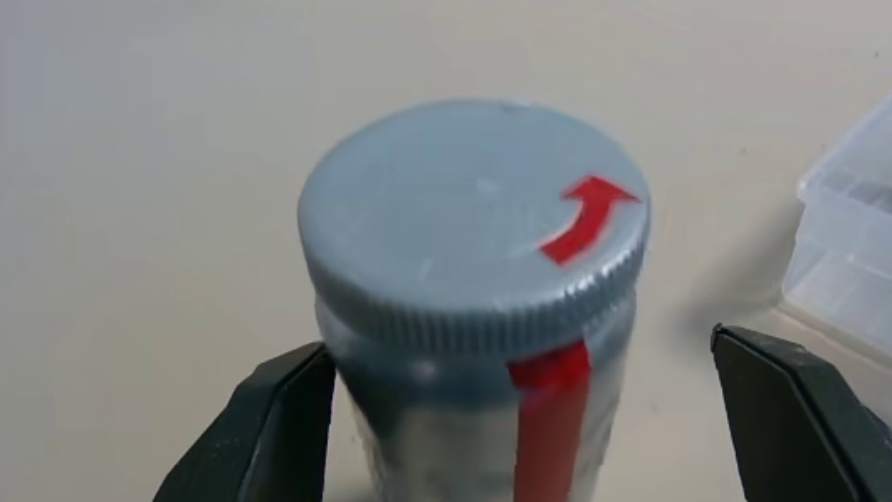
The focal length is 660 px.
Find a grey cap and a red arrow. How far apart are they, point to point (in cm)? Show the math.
Grey cap: pixel (469, 225), depth: about 9.5 cm
Red arrow: pixel (597, 195), depth: about 9.8 cm
Offset in the image plane: about 2.0 cm
Depth offset = 9.8 - 9.5 = 0.3 cm
Total distance = sqrt(offset in the image plane^2 + depth offset^2) = sqrt(2.0^2 + 0.3^2) = 2.0 cm
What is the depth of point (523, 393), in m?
0.097
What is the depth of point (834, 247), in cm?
25.3
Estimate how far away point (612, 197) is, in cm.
9.8
